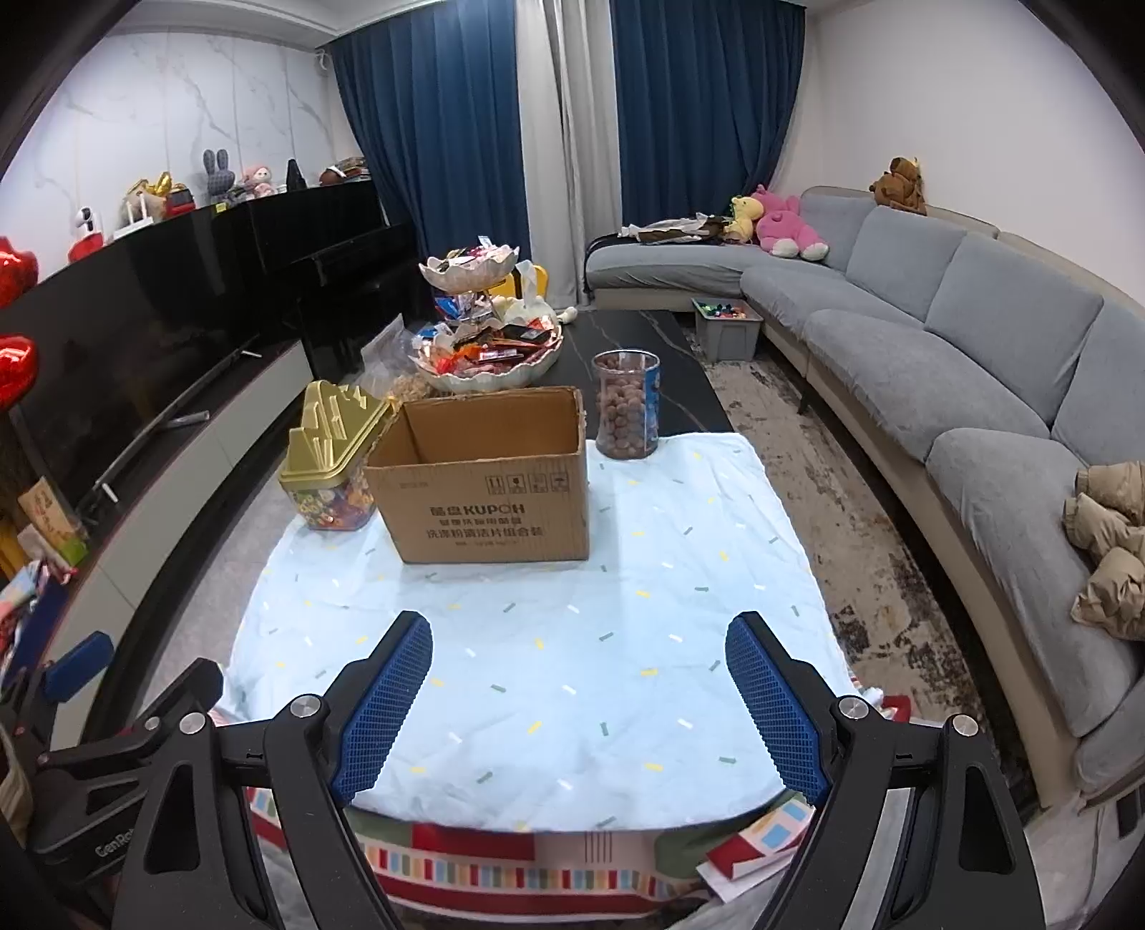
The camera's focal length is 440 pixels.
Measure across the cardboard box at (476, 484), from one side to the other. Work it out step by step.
Physical size ≈ 20.6 cm
Opposite edges: (473, 395), (479, 561)
Apparent size = √((479 - 473)² + (561 - 395)²) = 166 px
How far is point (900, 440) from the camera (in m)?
0.81
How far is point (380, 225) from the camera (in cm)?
237.8
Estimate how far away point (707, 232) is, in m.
2.03
